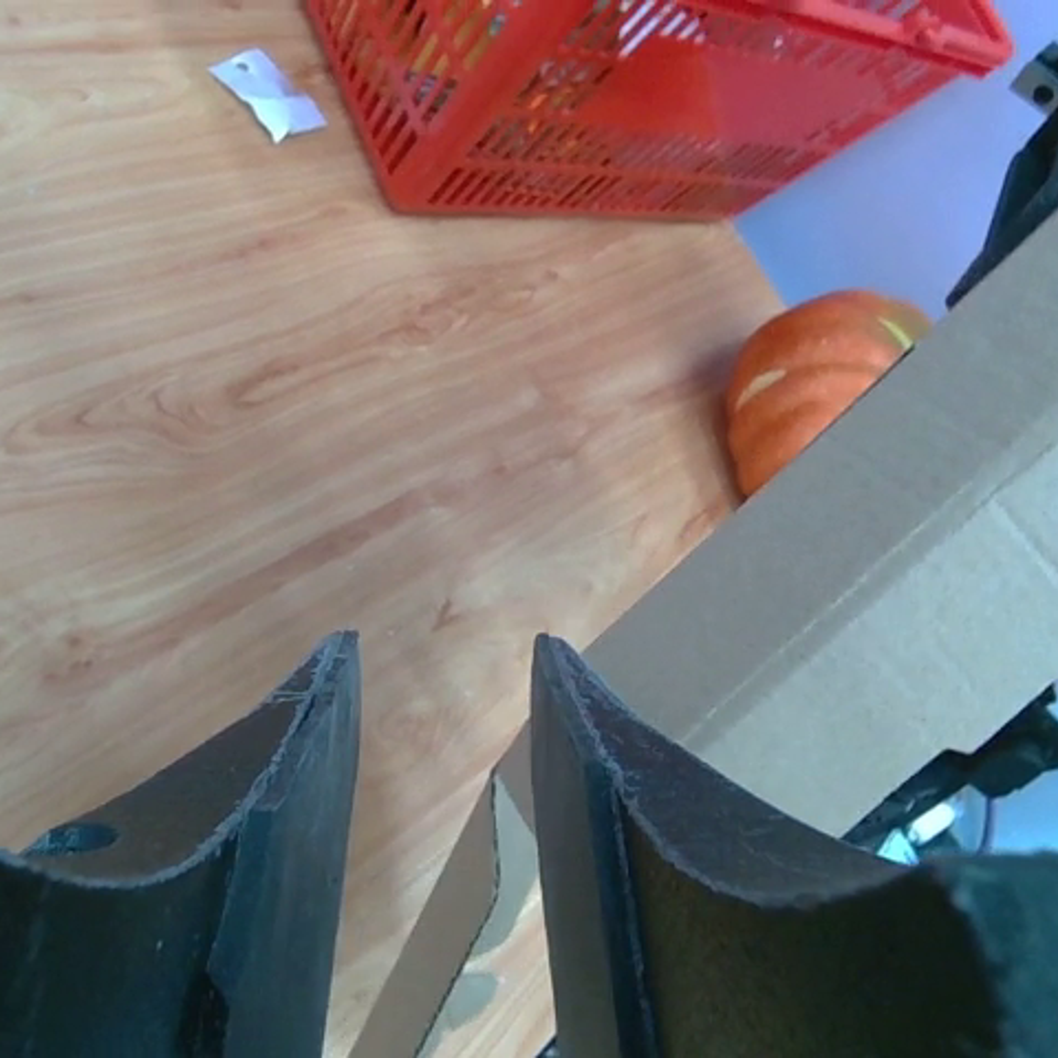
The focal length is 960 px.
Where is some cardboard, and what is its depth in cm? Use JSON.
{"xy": [975, 527], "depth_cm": 16.1}
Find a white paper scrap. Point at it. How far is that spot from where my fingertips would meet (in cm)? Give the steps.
Where the fingertips would meet: pixel (442, 650), depth: about 14.9 cm
White paper scrap: pixel (250, 71), depth: about 60.0 cm
Forward = object depth - fingertip depth = 60.0 - 14.9 = 45.1 cm
Right of the fingertips: about -12.6 cm
Down from the fingertips: about -31.3 cm
Total distance = sqrt(forward^2 + right^2 + down^2) = sqrt(45.1^2 + (-12.6)^2 + (-31.3)^2) = 56.3 cm
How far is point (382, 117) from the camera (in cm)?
60.2
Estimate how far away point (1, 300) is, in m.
0.455
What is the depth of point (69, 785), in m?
0.391
